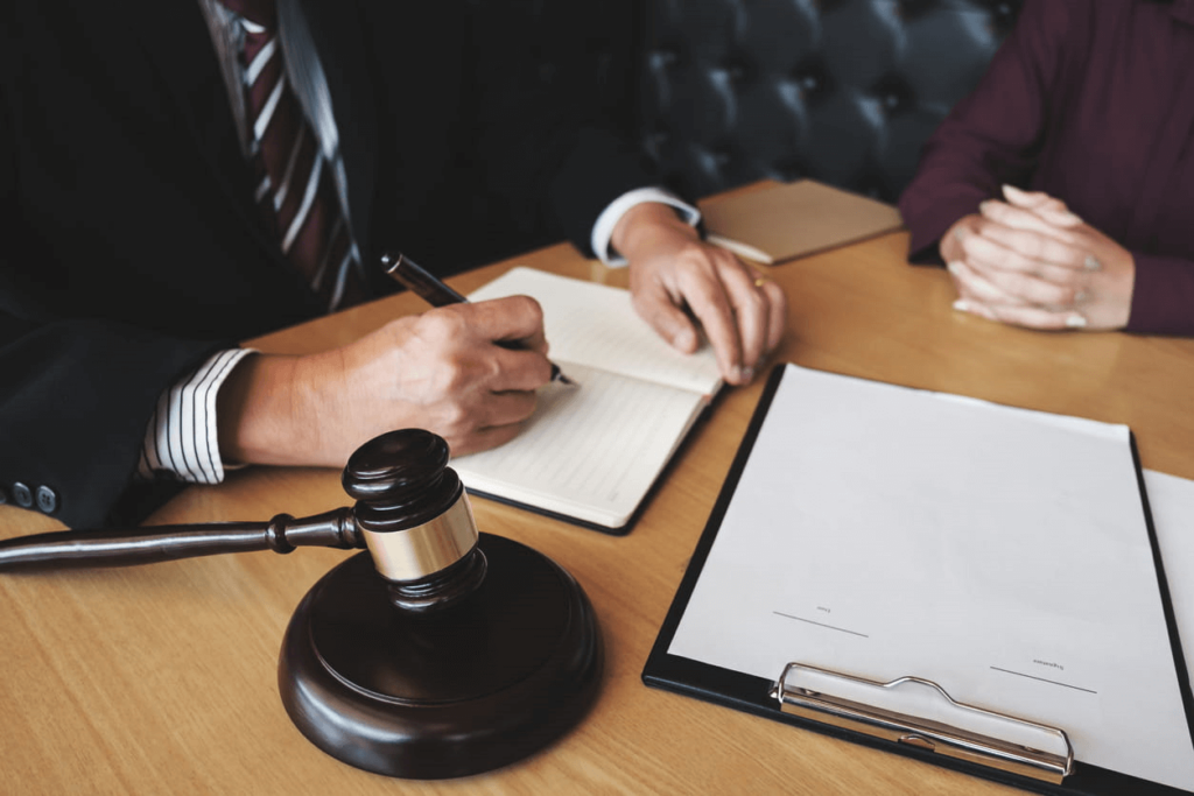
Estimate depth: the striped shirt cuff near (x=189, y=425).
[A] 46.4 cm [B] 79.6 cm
A
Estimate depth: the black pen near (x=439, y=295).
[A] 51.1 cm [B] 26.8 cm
A
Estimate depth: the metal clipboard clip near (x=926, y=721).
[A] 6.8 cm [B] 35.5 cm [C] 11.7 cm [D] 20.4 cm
B
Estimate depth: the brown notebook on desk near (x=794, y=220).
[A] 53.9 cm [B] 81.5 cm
B
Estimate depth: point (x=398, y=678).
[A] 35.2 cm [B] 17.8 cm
A
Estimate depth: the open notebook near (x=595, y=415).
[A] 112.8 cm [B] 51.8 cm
B
